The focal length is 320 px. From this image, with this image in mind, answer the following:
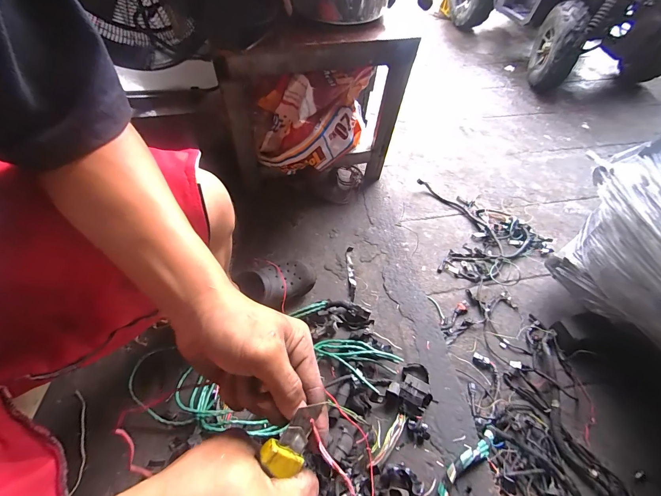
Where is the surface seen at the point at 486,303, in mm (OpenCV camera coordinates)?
(620, 220, 1268)

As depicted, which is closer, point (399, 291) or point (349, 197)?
point (399, 291)

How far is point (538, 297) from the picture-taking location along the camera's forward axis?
51.82 inches

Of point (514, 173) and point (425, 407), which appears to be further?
point (514, 173)

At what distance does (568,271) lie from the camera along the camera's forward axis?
1137 mm

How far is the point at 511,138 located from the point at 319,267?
179.1cm

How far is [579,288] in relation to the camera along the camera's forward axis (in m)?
1.122

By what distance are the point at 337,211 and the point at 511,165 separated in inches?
54.91

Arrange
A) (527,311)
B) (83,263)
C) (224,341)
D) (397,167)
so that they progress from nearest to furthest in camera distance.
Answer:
(224,341) < (83,263) < (527,311) < (397,167)

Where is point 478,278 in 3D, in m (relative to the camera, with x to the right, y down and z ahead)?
(0.623, 0.127, 1.335)

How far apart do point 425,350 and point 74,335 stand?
70.4cm

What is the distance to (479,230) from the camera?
1.507m

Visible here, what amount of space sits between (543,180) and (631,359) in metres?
1.097

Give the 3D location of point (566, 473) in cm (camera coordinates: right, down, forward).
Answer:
(68.5, 65.3, 92.3)

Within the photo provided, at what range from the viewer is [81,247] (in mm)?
286

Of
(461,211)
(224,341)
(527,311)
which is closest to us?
(224,341)

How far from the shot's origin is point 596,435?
40.11 inches

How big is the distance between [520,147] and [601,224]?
1140 millimetres

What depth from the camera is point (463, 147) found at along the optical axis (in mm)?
1972

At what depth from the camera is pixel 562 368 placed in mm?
1120

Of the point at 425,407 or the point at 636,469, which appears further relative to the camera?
the point at 636,469

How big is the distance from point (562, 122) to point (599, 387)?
181.1cm

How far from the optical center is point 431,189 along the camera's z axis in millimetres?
1682
